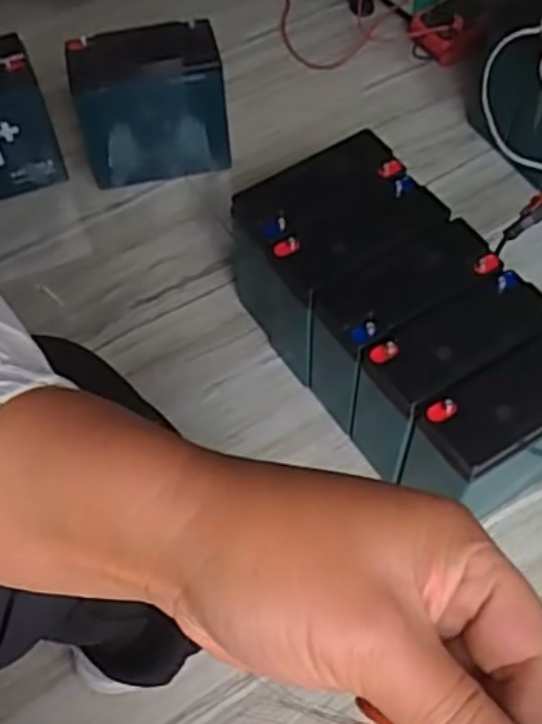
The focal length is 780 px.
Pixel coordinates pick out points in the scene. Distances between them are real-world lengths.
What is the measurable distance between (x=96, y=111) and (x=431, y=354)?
0.522 m

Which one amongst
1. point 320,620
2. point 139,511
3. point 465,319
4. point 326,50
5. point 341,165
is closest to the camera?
point 320,620

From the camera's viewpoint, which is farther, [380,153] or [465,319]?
[380,153]

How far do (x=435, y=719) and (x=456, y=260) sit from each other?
0.626 metres

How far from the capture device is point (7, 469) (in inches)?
9.12

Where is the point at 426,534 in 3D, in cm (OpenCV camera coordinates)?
(4.2, 4.7, 20.8)

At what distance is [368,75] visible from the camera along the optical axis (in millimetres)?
1209

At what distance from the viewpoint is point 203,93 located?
0.993 metres

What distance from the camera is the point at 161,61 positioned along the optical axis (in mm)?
958

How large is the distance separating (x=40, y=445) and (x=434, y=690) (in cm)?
13.1

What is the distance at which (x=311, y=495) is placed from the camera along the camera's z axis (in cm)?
20.9

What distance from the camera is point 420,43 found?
1.204 m

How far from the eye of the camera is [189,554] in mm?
204

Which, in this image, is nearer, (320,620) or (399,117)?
(320,620)

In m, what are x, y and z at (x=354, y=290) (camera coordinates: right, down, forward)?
(0.079, -0.067, 0.754)

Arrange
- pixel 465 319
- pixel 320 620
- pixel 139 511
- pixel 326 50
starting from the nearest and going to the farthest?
pixel 320 620, pixel 139 511, pixel 465 319, pixel 326 50

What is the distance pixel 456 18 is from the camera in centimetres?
119.4

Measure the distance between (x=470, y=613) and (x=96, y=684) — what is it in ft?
1.920

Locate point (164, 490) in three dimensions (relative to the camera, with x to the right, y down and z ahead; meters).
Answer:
(-0.030, 0.036, 0.214)

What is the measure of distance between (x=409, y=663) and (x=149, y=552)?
7.7cm

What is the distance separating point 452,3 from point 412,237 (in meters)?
0.643

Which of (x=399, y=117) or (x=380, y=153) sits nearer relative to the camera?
(x=380, y=153)

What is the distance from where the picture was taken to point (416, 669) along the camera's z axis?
0.192 meters
